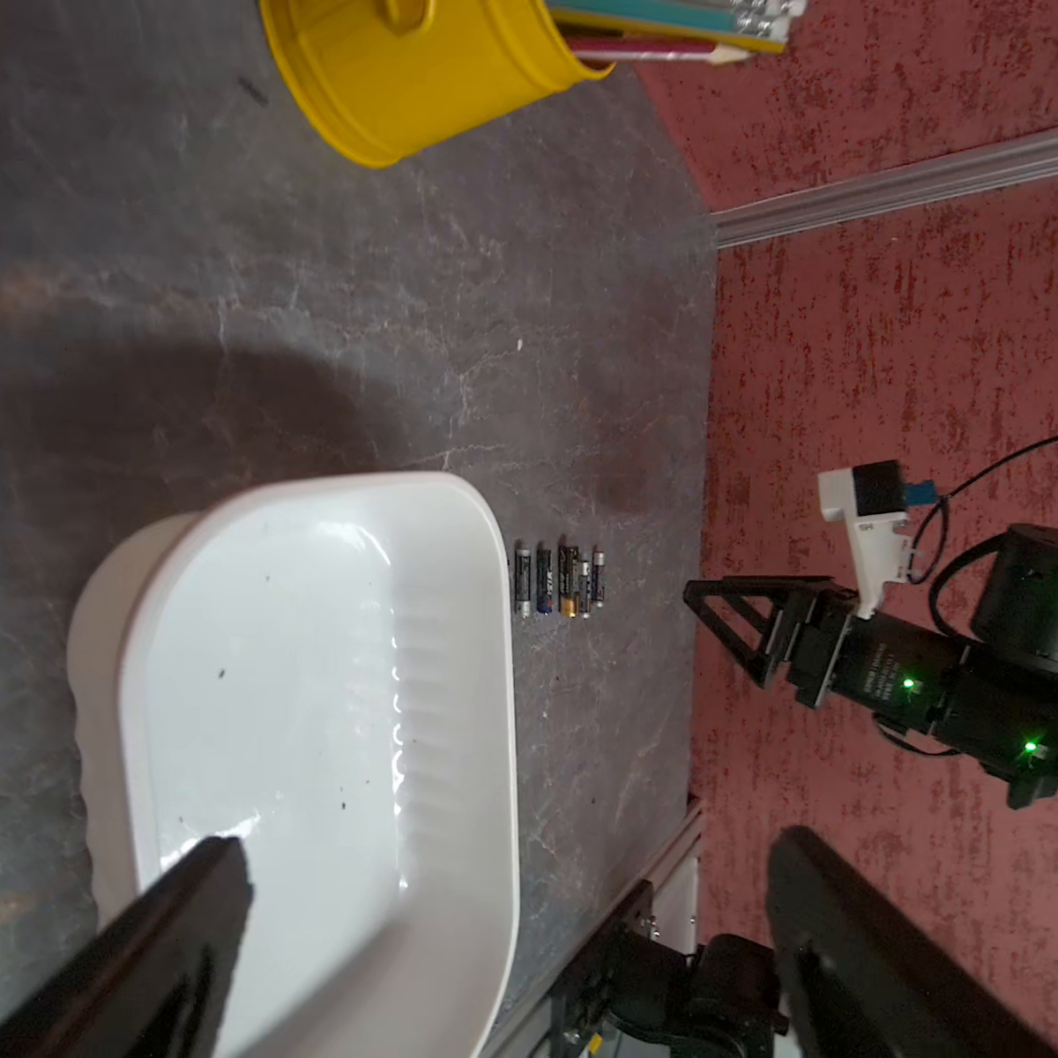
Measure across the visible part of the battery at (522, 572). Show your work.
True size ~ 4.4 cm
Endpoints: (522, 546), (522, 615)
Apparent size = 615 - 546 = 69 px
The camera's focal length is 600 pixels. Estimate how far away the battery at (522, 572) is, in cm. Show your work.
Depth = focal length * true size / apparent size = 600 * 4.4 / 69 = 38.3 cm
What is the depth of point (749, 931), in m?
0.766
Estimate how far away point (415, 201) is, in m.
0.306
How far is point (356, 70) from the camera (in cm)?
22.4
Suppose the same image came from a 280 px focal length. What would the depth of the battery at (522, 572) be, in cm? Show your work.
Depth = focal length * true size / apparent size = 280 * 4.4 / 69 = 17.9 cm
